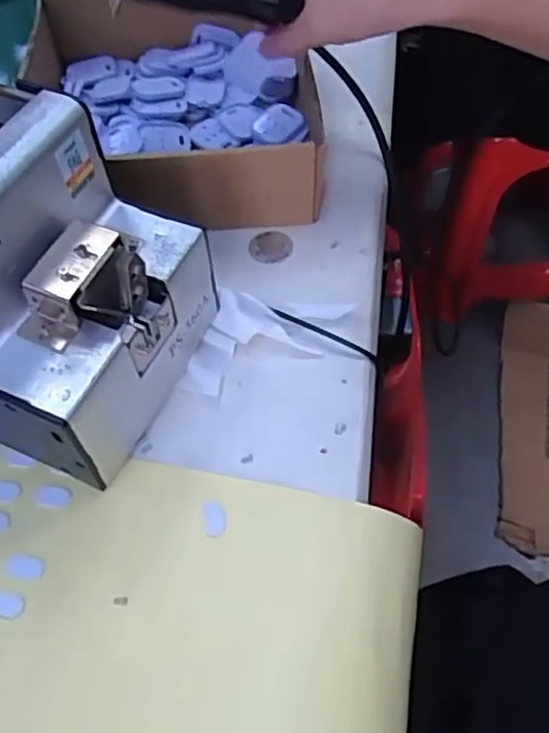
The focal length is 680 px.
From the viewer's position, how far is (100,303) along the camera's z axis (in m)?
0.313

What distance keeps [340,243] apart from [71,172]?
0.194 m

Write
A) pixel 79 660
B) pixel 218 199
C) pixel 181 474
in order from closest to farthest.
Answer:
1. pixel 79 660
2. pixel 181 474
3. pixel 218 199

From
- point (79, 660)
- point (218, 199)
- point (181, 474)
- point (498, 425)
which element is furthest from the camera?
point (498, 425)

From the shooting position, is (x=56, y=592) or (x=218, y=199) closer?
(x=56, y=592)

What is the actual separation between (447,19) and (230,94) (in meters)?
0.196

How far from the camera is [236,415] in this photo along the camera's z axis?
38.4 centimetres

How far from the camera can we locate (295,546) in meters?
0.352

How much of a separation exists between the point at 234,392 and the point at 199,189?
13.3cm

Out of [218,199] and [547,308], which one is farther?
[547,308]

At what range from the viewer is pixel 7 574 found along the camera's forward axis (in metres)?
0.341

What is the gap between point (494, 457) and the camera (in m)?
1.175

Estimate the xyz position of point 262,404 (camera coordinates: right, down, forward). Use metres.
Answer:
(-0.006, 0.020, 0.388)

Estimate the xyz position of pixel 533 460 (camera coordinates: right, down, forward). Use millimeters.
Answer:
(443, 157, 1176)

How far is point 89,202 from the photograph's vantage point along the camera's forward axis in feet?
1.158

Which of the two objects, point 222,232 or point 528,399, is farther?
point 528,399

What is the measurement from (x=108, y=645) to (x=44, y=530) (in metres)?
0.064

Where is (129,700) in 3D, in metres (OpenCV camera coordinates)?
(-0.063, 0.144, 0.320)

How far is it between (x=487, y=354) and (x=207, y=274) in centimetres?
97.1

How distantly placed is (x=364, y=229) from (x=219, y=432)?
7.15 inches

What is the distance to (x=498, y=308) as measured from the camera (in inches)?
50.18

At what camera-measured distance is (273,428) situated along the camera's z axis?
380 millimetres

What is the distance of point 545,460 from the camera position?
3.857 feet
